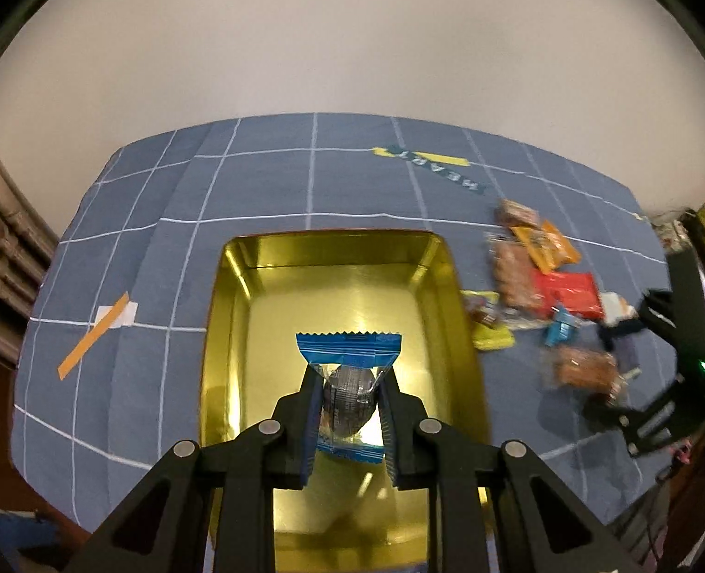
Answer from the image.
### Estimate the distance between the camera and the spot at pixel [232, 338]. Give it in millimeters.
~216 mm

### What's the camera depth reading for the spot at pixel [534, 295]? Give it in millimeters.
~253 mm

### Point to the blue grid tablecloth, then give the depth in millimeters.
[167, 245], 272 mm

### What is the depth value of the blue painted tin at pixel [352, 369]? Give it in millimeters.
I can't see the blue painted tin here.

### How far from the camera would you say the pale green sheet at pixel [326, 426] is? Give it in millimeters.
No pale green sheet in view, so I can't say.

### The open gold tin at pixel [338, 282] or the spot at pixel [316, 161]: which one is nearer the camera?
the open gold tin at pixel [338, 282]

